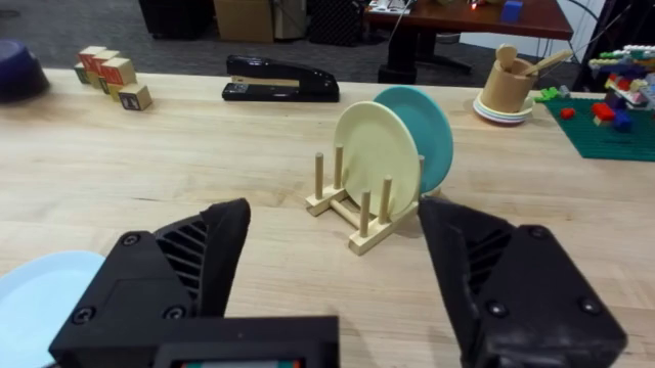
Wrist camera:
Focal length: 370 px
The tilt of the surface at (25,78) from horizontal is 77°.
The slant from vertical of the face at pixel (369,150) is 8°.
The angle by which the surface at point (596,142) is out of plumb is 89°.
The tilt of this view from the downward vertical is 49°.
